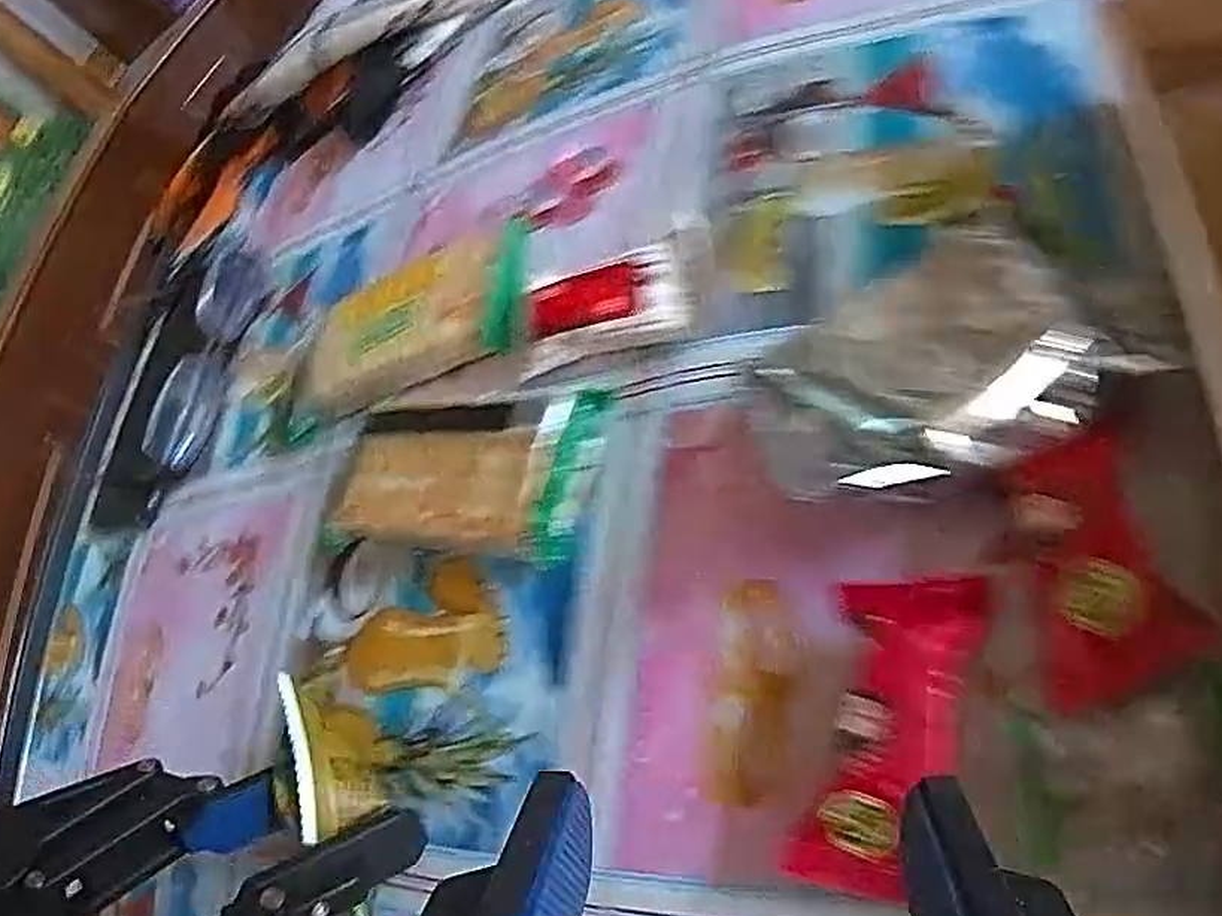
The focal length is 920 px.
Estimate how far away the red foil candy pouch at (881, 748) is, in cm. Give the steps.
Physical span ≈ 6.7 cm
Edge pixels: (850, 892), (919, 579)
Span in the image = √((919 − 850)² + (892 − 579)²) = 321 px
Depth = focal length × physical span / span in the image = 920 × 6.7 / 321 = 19.2 cm
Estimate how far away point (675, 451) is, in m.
0.252
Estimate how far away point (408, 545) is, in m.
0.291
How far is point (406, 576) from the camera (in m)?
0.286
